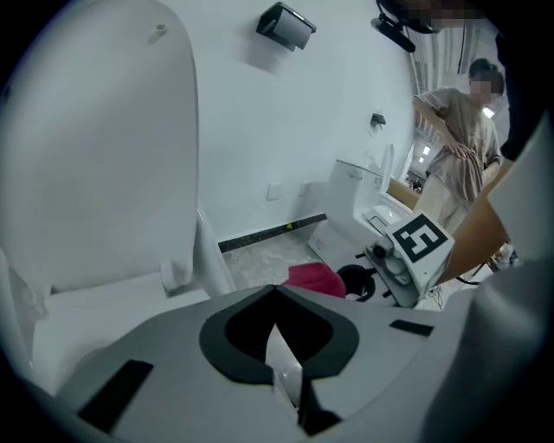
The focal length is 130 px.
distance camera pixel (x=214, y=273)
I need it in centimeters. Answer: 16.2 cm
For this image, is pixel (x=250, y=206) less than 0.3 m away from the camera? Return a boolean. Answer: False
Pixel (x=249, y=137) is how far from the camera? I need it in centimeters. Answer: 45.7 cm
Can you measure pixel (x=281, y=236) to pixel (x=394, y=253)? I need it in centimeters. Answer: 81.8 cm
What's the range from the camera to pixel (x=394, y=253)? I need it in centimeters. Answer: 13.0 cm
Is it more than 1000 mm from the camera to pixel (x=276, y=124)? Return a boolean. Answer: False
